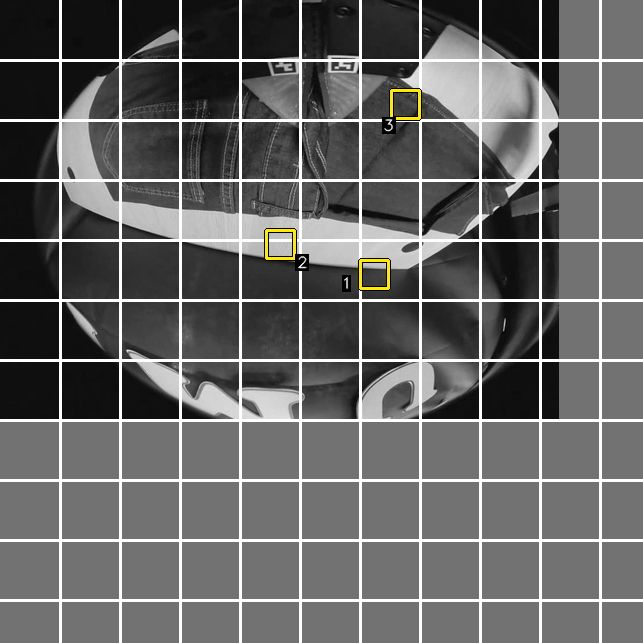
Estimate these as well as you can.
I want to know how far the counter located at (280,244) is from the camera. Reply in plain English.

The distance between the camera and the counter located at (280,244) comes out to 35.4 cm.

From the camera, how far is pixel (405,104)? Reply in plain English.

Pixel (405,104) has a depth from the camera of 11.0 cm.

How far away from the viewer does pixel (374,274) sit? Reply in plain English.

Pixel (374,274) appears at a camera distance of 40.6 cm.

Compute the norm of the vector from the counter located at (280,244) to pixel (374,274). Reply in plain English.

The estimated distance from pixel (374,274) to the counter located at (280,244) is 26.5 cm.

